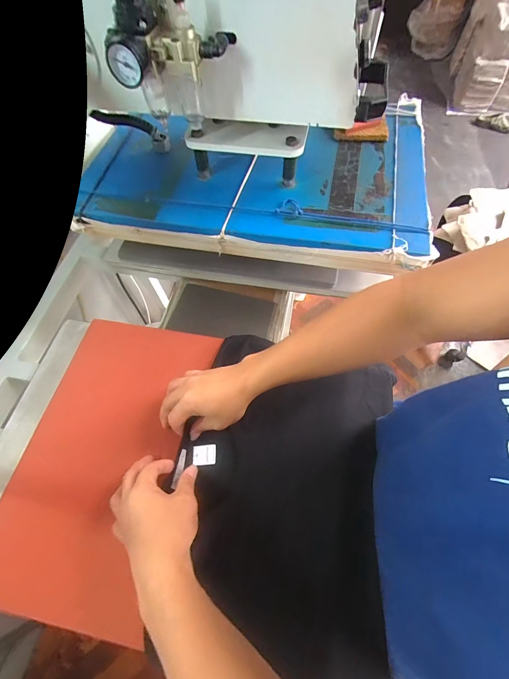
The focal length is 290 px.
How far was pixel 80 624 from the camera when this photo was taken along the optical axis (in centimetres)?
33.5

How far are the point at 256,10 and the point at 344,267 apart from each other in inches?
12.61

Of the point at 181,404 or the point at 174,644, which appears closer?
the point at 174,644

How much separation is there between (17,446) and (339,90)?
0.69m

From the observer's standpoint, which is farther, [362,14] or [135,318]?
[135,318]

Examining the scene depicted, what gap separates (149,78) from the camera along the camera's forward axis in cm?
35.7

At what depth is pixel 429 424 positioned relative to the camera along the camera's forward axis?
0.27m

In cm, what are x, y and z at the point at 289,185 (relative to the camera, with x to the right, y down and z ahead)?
(6.0, -26.1, 49.1)

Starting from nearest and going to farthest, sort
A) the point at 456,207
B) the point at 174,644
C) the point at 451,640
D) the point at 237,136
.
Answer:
the point at 451,640 → the point at 174,644 → the point at 237,136 → the point at 456,207

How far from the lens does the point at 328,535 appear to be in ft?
1.32

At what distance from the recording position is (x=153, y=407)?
46.4 centimetres

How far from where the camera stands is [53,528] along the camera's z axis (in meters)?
0.38

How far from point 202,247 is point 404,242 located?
31.7cm

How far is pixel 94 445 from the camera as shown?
1.454 ft

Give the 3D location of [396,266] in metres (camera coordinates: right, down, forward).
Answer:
(0.217, -0.111, 0.443)

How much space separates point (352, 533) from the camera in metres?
0.41

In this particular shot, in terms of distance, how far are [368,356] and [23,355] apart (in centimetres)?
70.6

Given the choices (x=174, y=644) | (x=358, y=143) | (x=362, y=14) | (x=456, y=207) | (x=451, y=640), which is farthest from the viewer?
(x=456, y=207)

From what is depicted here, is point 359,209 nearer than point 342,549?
No

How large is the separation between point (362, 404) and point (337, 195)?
34.0cm

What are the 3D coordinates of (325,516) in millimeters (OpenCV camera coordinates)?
(102, 253, 414)

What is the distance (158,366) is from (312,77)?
0.46 meters

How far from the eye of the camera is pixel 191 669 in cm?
21.1
